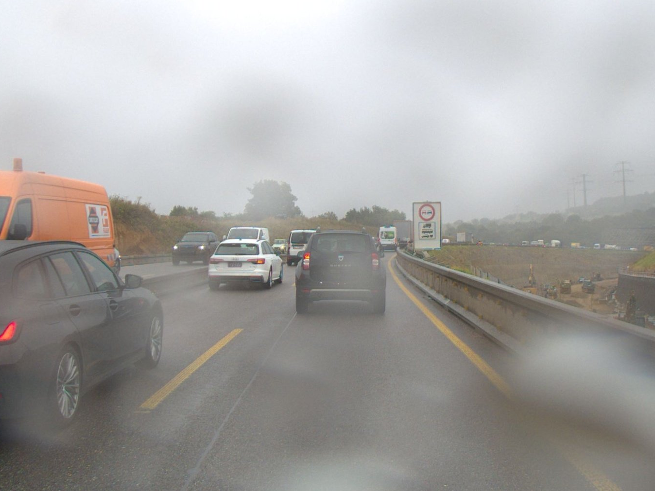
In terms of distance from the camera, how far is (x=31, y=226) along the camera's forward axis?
14963mm

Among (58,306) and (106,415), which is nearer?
(58,306)

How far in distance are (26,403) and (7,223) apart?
10.8m

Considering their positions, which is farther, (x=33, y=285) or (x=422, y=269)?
(x=422, y=269)

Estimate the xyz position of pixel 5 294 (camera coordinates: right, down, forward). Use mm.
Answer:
(-2141, 309, 5323)

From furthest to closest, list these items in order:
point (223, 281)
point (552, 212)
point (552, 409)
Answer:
point (552, 212), point (223, 281), point (552, 409)

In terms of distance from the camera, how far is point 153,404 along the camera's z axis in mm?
7181

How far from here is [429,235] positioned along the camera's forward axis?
34.3 m

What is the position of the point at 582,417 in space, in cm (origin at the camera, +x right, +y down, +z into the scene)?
(217, 139, 660)

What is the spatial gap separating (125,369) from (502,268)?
90.4 feet

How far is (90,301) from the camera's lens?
689cm

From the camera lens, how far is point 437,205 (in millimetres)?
34242

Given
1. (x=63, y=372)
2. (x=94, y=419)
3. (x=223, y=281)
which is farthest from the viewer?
(x=223, y=281)

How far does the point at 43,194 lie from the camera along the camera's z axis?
14561mm

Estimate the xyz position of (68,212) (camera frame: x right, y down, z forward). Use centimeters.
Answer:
(-503, -61, 1544)

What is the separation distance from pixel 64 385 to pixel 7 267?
0.86 m

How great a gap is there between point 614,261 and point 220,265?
1637 centimetres

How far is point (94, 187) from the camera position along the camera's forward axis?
57.6 ft

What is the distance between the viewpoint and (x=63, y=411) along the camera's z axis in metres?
5.13

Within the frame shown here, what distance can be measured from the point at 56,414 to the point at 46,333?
24.6 inches

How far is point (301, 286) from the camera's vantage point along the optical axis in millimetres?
14859

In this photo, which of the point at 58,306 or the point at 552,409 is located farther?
the point at 552,409

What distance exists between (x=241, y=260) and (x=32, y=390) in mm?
16765
